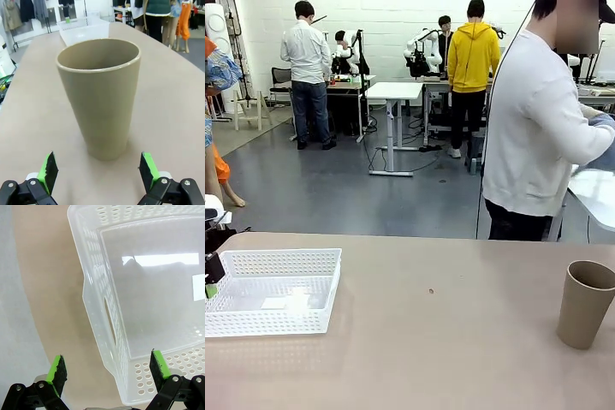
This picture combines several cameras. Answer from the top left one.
### how far behind the cup at (99, 98), depth-wise, is point (155, 152)?
I'd say 90 millimetres.

### how far behind point (116, 114), depth-wise, is point (192, 78)?
I'd say 218 millimetres.

### how far behind point (159, 197), depth-wise, is point (71, 30)?
I'd say 491 millimetres.

### how far behind point (74, 78), depth-wise, is point (21, 60)?
I'd say 461 millimetres.

### What's the distance between point (74, 78) and the cup at (99, 98)?
~28 millimetres

### Point (21, 60) and point (155, 152): distance?
The distance is about 622 millimetres.

